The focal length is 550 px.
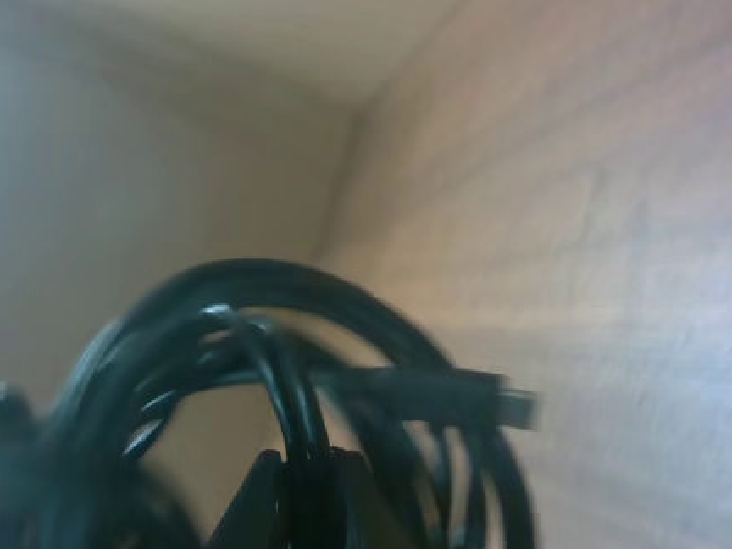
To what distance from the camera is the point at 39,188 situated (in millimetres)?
799

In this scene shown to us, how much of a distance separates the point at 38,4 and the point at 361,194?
596 millimetres

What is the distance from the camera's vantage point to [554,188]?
1.245 ft

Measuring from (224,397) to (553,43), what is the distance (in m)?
0.67

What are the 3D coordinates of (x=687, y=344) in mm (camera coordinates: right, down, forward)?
(140, 31, 254)

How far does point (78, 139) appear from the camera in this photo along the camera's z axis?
32.30 inches

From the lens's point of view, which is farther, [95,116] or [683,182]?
[95,116]

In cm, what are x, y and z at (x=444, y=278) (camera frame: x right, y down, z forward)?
(6.6, 0.4, 48.1)

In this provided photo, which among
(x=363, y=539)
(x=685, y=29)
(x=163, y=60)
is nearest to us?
(x=363, y=539)

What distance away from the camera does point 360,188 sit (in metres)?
0.82

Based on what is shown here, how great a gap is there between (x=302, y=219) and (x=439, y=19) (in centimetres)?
37.9

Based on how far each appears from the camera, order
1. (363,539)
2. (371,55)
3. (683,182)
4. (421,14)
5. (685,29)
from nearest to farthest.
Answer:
(363,539) < (683,182) < (685,29) < (421,14) < (371,55)

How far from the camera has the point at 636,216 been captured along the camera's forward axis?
307mm

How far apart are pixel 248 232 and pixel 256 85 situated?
253 mm

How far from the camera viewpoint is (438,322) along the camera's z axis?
0.47 m

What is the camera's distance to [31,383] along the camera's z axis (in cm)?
77.6

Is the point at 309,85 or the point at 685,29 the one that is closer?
the point at 685,29

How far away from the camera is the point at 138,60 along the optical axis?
85.2 cm

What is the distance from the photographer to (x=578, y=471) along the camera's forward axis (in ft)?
0.94

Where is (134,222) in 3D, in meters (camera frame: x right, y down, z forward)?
(-0.365, -0.082, 0.836)

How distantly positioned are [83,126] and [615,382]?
83.4 centimetres

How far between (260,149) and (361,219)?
262 mm
